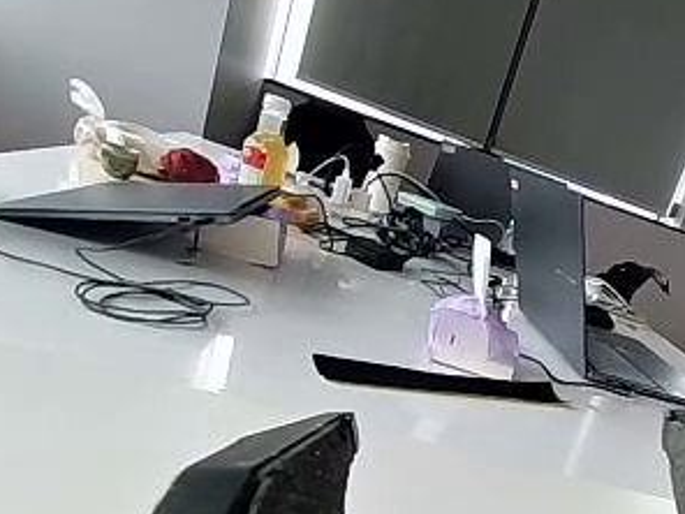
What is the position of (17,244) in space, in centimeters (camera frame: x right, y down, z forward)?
(-29.0, -0.5, 73.5)

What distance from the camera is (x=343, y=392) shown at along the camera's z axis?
58.0 centimetres

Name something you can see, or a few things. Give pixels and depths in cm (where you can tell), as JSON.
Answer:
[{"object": "laptop", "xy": [133, 207]}, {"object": "black strip", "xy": [424, 376], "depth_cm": 65.8}]

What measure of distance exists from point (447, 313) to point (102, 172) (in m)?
0.656

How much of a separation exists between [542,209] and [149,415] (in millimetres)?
652

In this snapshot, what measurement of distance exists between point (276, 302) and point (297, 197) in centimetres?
51.2

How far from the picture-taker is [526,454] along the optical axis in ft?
1.805

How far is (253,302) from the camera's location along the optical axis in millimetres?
765

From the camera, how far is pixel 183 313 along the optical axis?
25.81 inches

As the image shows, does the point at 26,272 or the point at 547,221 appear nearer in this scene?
the point at 26,272

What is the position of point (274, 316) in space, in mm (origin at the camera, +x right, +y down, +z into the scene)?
(-67, 60, 732)

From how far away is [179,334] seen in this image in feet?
2.021

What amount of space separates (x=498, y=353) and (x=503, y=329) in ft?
0.084

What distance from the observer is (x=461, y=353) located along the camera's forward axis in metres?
0.729

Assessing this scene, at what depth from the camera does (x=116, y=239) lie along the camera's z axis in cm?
84.0

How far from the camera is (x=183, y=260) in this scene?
842 mm
